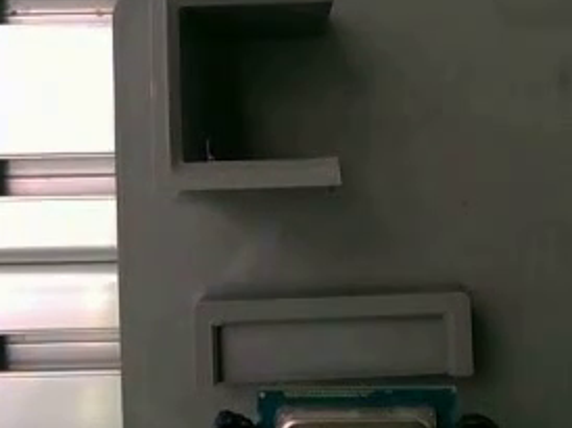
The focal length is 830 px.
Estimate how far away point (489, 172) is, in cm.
18.6
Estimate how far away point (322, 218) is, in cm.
18.4
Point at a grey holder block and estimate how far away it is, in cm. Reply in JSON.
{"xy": [320, 339], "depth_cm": 17.4}
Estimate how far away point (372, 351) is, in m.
0.17
